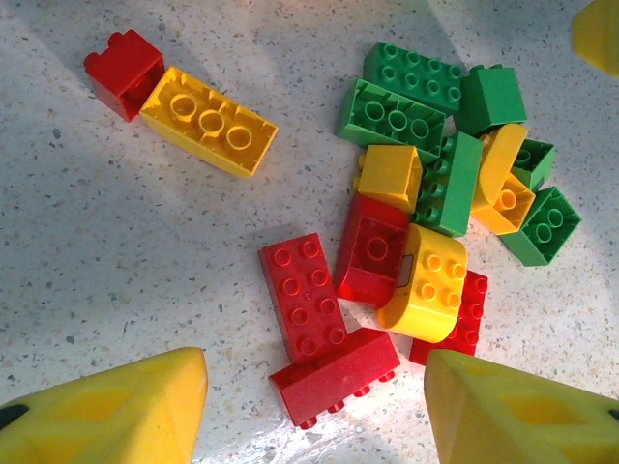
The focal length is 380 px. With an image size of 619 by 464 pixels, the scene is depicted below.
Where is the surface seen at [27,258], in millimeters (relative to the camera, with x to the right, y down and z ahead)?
(-138, 13, 182)

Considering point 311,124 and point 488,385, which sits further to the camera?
point 311,124

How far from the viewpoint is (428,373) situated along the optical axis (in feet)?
0.29

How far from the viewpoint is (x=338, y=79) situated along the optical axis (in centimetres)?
24.7

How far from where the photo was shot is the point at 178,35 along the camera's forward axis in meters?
0.22

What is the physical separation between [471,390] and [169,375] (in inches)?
2.27

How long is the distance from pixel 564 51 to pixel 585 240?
161 millimetres

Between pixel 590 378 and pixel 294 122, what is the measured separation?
0.28 m

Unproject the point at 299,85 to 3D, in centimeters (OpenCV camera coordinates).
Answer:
(-0.6, -9.3, 23.8)

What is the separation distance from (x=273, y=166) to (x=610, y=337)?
285mm

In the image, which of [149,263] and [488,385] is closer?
[488,385]

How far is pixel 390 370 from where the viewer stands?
19.6cm

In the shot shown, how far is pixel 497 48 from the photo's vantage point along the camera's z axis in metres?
0.29

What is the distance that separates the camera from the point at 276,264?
196 millimetres

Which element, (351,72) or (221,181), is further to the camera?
(351,72)

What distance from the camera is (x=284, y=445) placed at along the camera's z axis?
0.20m

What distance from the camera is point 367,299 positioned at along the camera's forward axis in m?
0.21
